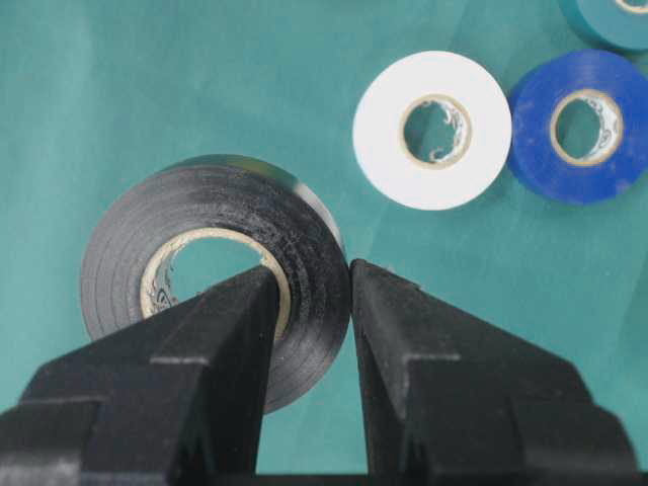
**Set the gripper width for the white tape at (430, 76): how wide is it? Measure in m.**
Approx. 0.074 meters.

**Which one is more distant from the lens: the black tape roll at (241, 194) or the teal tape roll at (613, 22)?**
The teal tape roll.

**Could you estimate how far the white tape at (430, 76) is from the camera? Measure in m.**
Approx. 0.306 meters.

